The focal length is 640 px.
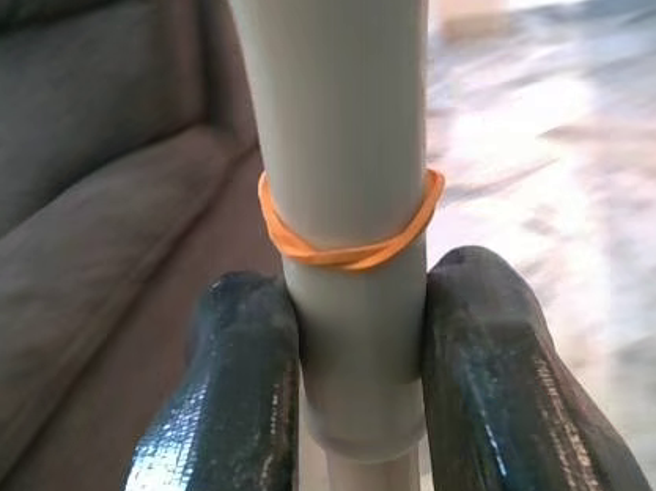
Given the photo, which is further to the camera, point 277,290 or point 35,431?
point 35,431

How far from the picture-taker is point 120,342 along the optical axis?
634 millimetres

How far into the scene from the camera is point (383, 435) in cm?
10.2

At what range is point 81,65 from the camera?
83.0 centimetres

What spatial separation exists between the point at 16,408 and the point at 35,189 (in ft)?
1.46

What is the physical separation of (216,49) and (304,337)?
896mm

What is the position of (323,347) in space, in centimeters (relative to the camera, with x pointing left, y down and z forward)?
(0.1, 1.4, 9.0)

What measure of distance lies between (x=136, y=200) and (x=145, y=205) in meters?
0.01

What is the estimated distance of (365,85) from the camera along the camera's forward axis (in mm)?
67

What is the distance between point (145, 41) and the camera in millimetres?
832

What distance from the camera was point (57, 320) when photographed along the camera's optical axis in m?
0.56

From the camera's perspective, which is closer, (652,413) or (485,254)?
(485,254)

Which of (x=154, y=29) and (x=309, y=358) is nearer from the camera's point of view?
(x=309, y=358)

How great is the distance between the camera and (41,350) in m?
0.54

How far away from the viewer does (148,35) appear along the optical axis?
2.733 feet

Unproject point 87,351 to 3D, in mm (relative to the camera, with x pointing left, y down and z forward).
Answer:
(218, 96, 573)

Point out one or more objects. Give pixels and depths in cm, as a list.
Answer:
- upright broom [342, 150]: 7.1 cm

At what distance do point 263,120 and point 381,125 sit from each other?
14 millimetres
